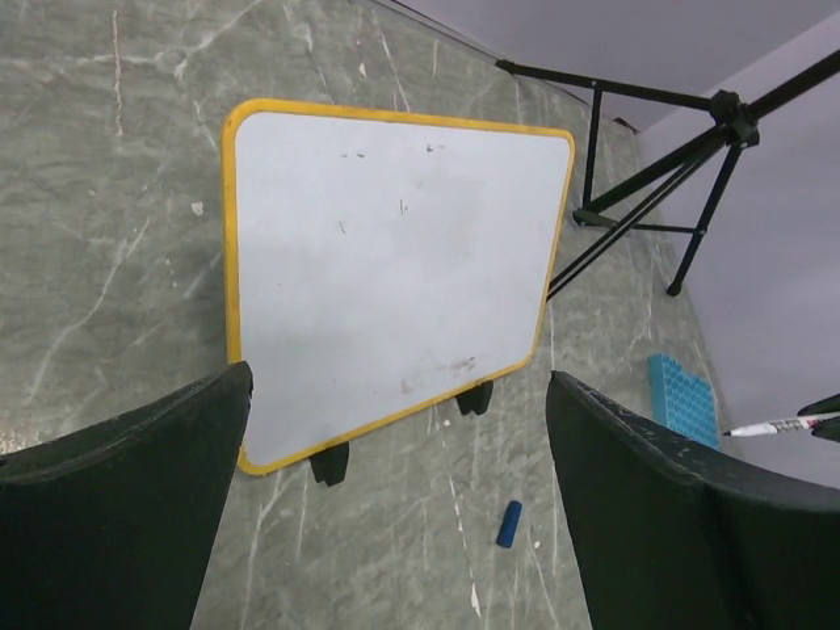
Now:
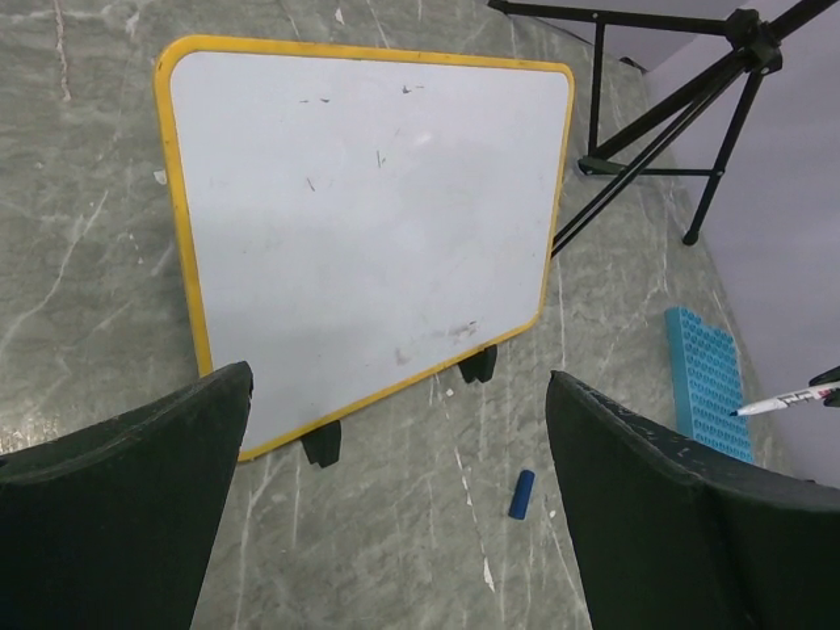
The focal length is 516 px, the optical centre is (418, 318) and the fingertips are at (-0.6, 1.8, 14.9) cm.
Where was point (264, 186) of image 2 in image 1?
[302, 228]
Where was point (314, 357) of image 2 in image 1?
[329, 382]
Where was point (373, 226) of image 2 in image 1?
[391, 266]
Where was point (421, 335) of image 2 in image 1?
[426, 367]
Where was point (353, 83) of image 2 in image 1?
[386, 142]
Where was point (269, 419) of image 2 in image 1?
[284, 438]
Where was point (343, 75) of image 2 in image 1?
[377, 135]
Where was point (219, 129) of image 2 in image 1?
[271, 177]
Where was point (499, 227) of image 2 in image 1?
[501, 272]
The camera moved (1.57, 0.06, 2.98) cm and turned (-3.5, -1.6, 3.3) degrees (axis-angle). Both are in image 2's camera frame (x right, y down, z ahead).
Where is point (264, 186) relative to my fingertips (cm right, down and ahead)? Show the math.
In image 1: (302, 228)
Lens distortion: small
Corrected for the turn = (302, 228) rotated by (3.5, 1.6, -3.3) degrees = (310, 202)
Disparity in x = 310 − 264 = 46 px
Pixels from centre = 310 − 418 = -108 px
Depth = (focal length × move right − pixels from centre × move ahead) ÷ disparity = (516 × 1.57 − (-108) × 2.98) ÷ 46 = (810.12 − (-321.84)) ÷ 46 = 1131.96 ÷ 46 = 24.6 cm
Right of the camera = (x − centre x) × depth ÷ focal length = (264 − 418) × 24.6 ÷ 516 = -7.3 cm
Down from the camera = (y − centre y) × depth ÷ focal length = (186 − 318) × 24.6 ÷ 516 = -6.3 cm
From the fingertips = (right, down, depth) − fingertips = (-7.3, -6.3, 24.6) − (-0.6, 1.8, 14.9) = (-6.7, -8.1, 9.7) cm
Between the fingers? no
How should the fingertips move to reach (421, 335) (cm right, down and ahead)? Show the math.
In image 1: (426, 367)
Lens distortion: small
Corrected for the turn = (426, 367) rotated by (3.5, 1.6, -3.3) degrees = (442, 334)
Disparity in x = 442 − 421 = 21 px
Pixels from centre = 442 − 418 = 24 px
Depth = (focal length × move right − pixels from centre × move ahead) ÷ disparity = (516 × 1.57 − 24 × 2.98) ÷ 21 = (810.12 − 71.52) ÷ 21 = 738.6 ÷ 21 = 35.2 cm
Right of the camera = (x − centre x) × depth ÷ focal length = (421 − 418) × 35.2 ÷ 516 = 0.2 cm
Down from the camera = (y − centre y) × depth ÷ focal length = (335 − 318) × 35.2 ÷ 516 = 1.2 cm
From the fingertips = (right, down, depth) − fingertips = (0.2, 1.2, 35.2) − (-0.6, 1.8, 14.9) = (0.8, -0.6, 20.3) cm
Between the fingers? no
